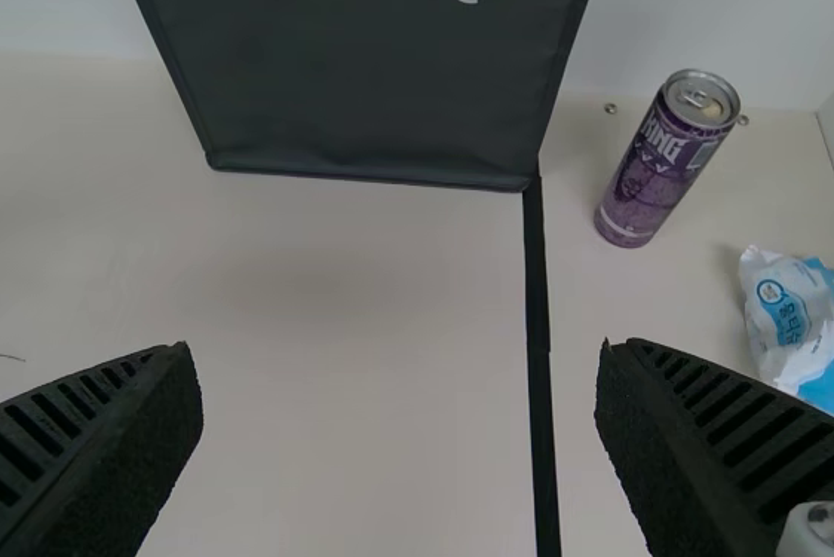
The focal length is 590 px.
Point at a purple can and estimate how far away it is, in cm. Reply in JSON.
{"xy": [661, 165], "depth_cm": 42.4}
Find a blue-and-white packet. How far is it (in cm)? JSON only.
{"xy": [803, 329], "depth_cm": 44.5}
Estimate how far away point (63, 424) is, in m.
0.086
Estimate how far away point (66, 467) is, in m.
0.077
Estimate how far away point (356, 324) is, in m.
0.474
